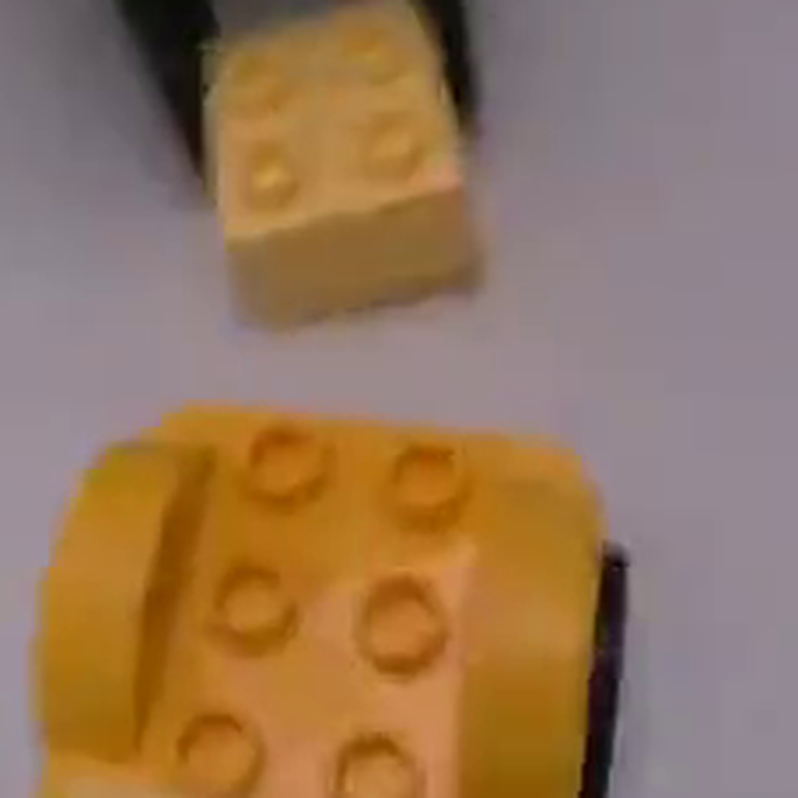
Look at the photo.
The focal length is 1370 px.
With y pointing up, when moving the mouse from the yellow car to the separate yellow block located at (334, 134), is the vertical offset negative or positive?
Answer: Positive
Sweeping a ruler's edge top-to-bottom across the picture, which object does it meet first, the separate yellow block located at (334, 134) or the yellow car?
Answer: The separate yellow block
